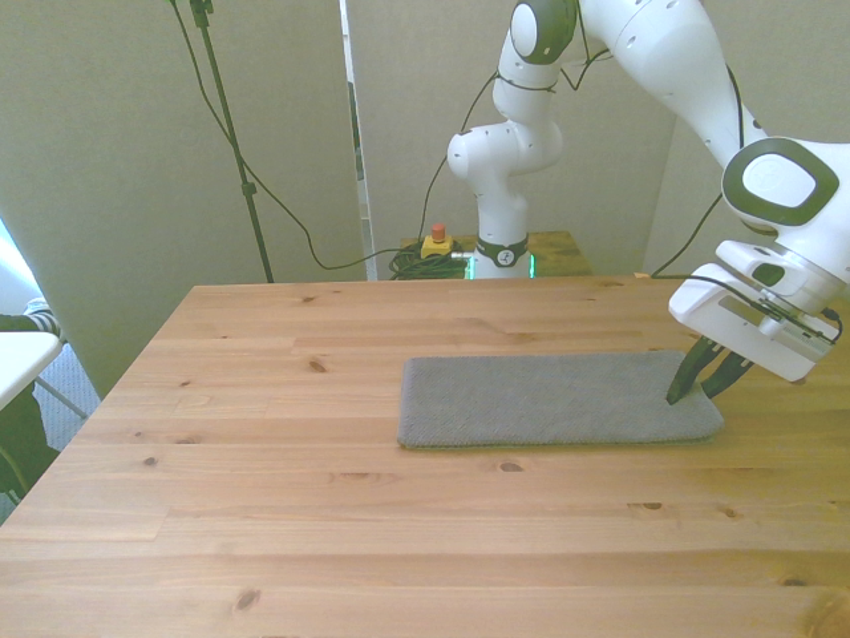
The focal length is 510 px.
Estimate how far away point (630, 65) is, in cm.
66.8
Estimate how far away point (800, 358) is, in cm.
61.4
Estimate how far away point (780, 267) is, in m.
0.544
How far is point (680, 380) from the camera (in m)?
0.643
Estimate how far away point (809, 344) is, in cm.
60.9
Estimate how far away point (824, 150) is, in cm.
54.2
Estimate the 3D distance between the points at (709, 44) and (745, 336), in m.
0.356
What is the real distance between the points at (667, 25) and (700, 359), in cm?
40.3
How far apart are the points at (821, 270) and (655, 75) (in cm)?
30.7
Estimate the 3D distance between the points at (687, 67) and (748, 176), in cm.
17.1
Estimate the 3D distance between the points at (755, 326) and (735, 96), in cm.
31.2
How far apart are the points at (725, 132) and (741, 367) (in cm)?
31.3
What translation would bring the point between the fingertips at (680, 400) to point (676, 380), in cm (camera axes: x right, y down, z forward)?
-1.1, -2.7, -1.3
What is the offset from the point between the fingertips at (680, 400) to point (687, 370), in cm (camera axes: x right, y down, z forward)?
-0.5, -4.2, -2.7
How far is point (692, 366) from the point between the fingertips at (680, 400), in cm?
5.9
